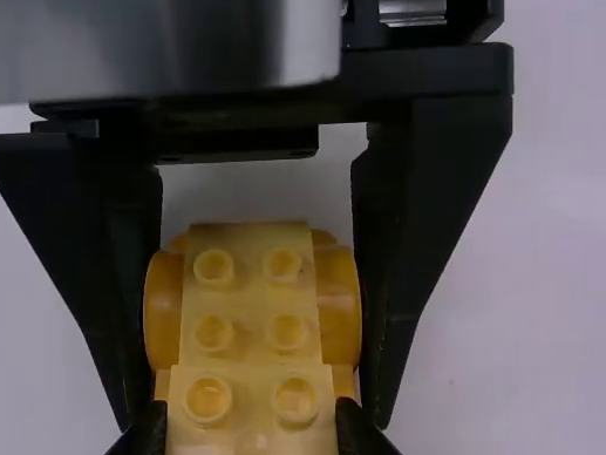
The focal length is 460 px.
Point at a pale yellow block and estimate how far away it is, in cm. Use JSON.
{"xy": [247, 287], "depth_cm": 10.3}
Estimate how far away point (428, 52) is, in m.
0.08
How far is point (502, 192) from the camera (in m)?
0.17
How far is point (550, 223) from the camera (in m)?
0.17
